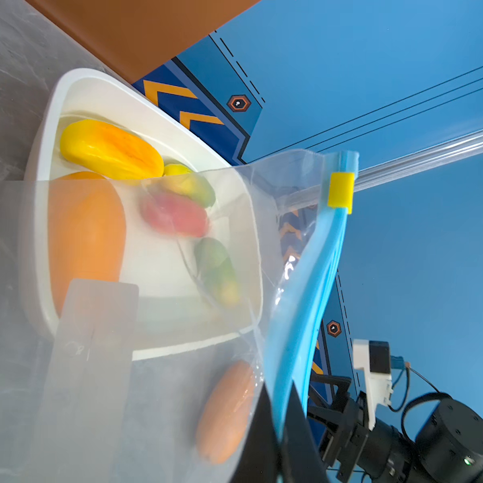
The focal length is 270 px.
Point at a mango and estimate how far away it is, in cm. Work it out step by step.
Location: (96, 145)
Endpoints: (103, 175), (122, 129)
Span in the image = sqrt((122 - 103)^2 + (175 - 129)^2) = 50 px
Physical span: about 5.7 cm
Distance = focal length * physical span / span in the image = 270 * 5.7 / 50 = 30.8 cm
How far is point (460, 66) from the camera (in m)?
0.521
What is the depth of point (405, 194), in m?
0.826
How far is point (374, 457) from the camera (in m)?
0.318
